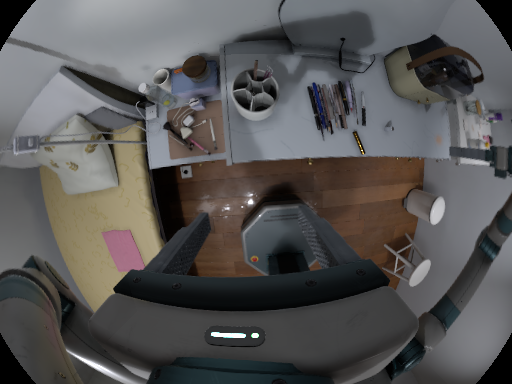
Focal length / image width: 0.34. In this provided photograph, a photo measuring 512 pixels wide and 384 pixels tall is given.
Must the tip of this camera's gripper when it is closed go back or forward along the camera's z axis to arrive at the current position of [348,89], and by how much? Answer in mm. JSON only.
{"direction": "forward", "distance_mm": 205}

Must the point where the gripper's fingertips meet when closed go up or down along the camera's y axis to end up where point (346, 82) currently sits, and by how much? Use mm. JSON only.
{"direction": "up", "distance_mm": 358}

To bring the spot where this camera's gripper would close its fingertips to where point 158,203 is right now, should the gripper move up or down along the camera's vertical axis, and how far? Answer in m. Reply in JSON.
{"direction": "down", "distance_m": 0.033}

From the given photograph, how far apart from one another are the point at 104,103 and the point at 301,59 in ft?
2.276

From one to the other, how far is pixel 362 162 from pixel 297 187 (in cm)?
57.7

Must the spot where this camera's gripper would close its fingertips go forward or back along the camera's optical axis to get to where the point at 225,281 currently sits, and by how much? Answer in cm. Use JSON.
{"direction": "back", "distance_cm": 13.6}

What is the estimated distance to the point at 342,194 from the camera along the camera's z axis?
4.137 ft

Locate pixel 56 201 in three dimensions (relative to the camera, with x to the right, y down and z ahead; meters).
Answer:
(-1.663, 0.079, 0.777)

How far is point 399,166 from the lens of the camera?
1.197 metres

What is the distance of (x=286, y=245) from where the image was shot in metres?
1.072

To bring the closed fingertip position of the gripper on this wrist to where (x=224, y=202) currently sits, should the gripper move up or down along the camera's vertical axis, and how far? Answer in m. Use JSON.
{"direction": "down", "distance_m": 0.046}

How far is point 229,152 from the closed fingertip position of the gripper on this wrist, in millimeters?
309

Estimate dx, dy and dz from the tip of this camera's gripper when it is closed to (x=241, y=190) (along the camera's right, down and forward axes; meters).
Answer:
(-0.101, -0.042, 1.058)

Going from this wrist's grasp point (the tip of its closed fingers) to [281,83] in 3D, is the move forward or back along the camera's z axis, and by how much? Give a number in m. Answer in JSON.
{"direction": "forward", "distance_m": 0.221}

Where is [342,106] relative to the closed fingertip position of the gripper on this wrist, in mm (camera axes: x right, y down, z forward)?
(254, -279, 220)

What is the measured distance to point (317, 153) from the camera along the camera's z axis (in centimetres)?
47.0

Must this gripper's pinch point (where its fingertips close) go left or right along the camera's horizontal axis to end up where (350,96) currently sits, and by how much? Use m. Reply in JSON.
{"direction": "right", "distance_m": 0.282}

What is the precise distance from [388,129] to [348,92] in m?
0.175

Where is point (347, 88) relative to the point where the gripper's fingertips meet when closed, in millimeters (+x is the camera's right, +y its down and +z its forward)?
(275, -339, 205)

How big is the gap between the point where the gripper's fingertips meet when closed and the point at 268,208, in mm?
822
